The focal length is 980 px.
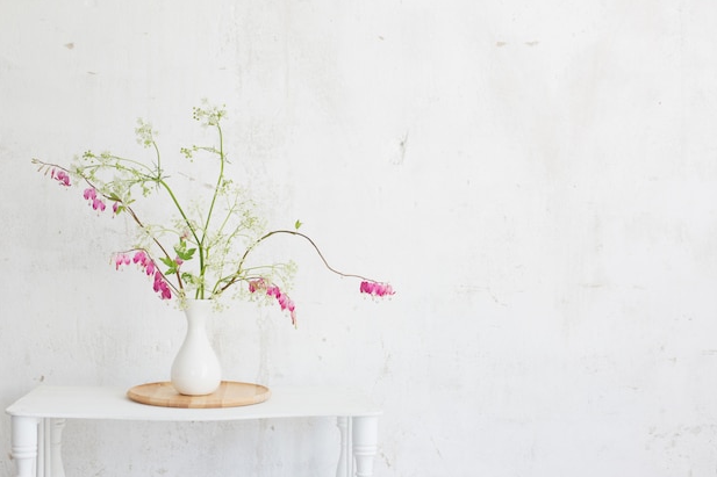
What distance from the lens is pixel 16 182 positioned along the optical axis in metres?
2.50

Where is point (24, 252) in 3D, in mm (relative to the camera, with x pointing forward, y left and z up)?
(2508, 856, -36)

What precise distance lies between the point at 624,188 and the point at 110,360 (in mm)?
1474

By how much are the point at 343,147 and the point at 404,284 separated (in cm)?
41

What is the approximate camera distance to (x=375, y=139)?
8.69 feet

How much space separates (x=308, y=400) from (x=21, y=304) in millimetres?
795

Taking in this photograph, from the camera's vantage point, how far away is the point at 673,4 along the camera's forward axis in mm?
2764

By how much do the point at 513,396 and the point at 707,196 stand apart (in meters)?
0.79

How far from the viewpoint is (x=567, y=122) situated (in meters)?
2.72

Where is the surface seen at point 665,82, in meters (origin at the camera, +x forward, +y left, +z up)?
(2.76, -0.86, 0.44)

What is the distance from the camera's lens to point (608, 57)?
2741 millimetres

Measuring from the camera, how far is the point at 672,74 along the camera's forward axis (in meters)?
2.76

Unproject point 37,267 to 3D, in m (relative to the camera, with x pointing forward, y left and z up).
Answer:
(2.51, 0.82, -0.07)

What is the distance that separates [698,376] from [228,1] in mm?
1660

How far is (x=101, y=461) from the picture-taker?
8.29 feet

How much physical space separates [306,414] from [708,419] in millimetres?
1248

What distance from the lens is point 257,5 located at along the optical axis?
2604mm

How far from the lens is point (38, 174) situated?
8.22 ft
